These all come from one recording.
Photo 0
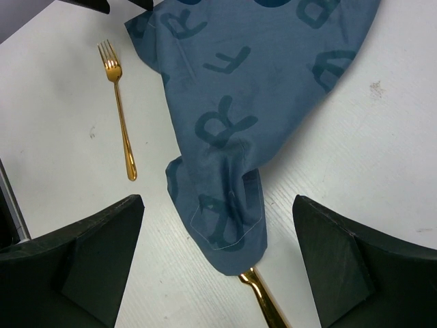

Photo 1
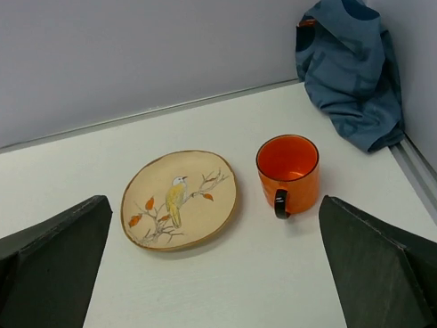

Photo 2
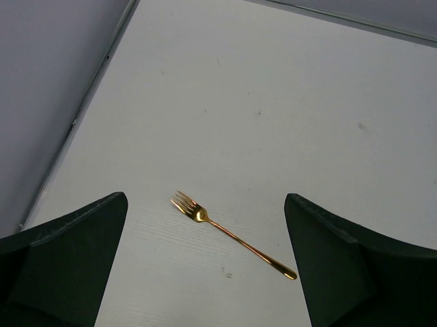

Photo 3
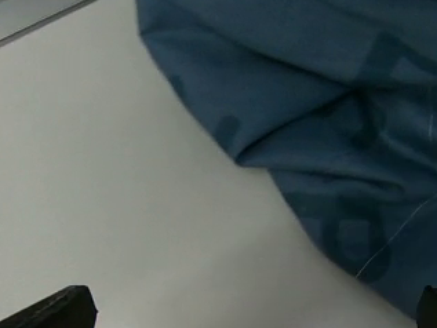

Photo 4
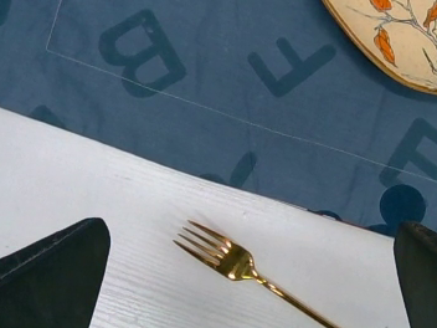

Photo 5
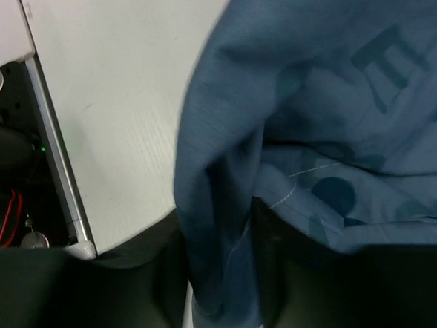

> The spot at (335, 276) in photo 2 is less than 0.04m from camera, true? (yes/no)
No.
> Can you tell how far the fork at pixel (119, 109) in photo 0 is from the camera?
0.363m.
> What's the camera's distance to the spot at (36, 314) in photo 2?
0.076m.
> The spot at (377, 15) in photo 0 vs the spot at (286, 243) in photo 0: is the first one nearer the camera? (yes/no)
No.
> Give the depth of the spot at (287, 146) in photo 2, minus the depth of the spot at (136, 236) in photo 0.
0.307m.
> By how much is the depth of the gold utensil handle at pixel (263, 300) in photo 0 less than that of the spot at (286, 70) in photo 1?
0.491m.
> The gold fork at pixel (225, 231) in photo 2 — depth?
0.387m.
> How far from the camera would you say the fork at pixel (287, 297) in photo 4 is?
0.339m.
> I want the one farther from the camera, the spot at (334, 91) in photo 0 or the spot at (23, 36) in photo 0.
The spot at (23, 36) in photo 0.
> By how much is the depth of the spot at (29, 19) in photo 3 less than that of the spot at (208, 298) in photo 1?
0.155m.
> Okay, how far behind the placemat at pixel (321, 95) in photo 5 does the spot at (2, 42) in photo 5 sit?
0.113m.
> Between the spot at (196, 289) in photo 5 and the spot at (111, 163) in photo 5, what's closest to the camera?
The spot at (196, 289) in photo 5.
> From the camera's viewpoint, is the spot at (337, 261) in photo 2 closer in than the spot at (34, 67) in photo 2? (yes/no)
Yes.
